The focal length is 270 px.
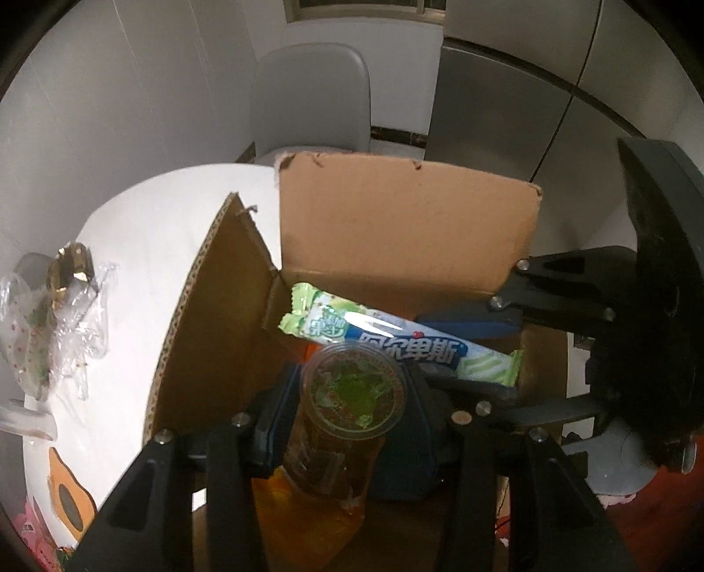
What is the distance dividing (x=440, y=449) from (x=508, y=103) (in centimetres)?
89.2

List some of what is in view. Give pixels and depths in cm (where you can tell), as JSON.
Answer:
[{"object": "clear jelly cup", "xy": [352, 392]}, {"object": "open cardboard box", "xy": [405, 229], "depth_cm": 13.5}, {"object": "orange packet", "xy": [308, 519]}]

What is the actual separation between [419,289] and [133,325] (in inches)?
14.00

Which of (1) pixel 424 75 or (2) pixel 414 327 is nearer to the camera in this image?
(2) pixel 414 327

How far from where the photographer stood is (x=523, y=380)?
132 mm

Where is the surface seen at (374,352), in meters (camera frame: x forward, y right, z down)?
(0.115, 0.010, 0.024)

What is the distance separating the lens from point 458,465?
0.218 feet

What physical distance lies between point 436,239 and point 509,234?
0.043 metres

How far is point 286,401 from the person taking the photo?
9.6 cm

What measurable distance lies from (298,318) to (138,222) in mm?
422

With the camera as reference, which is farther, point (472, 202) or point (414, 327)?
point (414, 327)

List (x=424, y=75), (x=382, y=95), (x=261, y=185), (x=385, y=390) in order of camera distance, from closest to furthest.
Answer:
1. (x=385, y=390)
2. (x=261, y=185)
3. (x=424, y=75)
4. (x=382, y=95)

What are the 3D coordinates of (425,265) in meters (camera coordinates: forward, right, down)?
(0.145, 0.042, -0.018)

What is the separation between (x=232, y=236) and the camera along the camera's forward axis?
0.339ft

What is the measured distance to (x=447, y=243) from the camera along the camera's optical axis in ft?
0.448

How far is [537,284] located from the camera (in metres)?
0.124

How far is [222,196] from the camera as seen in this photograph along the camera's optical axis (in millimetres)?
350

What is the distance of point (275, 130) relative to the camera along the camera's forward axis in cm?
79.7
